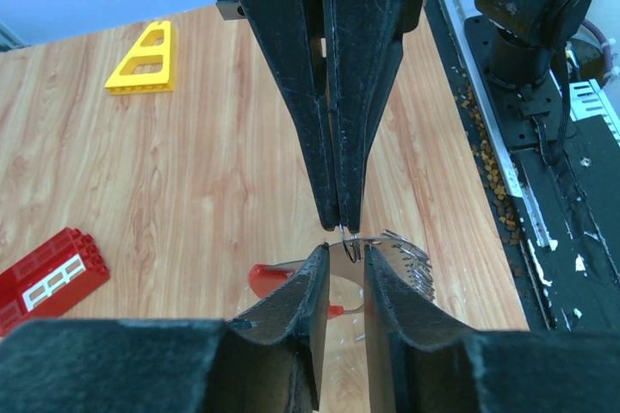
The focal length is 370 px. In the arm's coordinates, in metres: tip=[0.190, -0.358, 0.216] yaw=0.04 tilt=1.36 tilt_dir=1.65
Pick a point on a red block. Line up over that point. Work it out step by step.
Red block: at (60, 273)
Spot straight below the gripper: (346, 253)
Error right in the image ≈ -0.357 m
Error up in the image ≈ 0.065 m, ignoring height (the point only appears below the landing spot because of the viewpoint)
Image right, in the arm's axes = (cos(yaw), sin(yaw)) = (cos(0.04), sin(0.04)) = (0.999, 0.040)
Image up, in the arm's axes = (-sin(yaw), cos(yaw)) = (-0.040, 0.999)
Move = error right × image right + error up × image up = -0.357 × (0.999, 0.040) + 0.065 × (-0.040, 0.999) = (-0.359, 0.051) m
Goal = tip + move = (0.190, -0.358) + (-0.359, 0.051) = (-0.169, -0.307) m
Length of the move = √((-0.359)² + 0.051²) = 0.363 m
Lined up to begin with (within 0.02 m)? 0.363 ≥ 0.02, so no
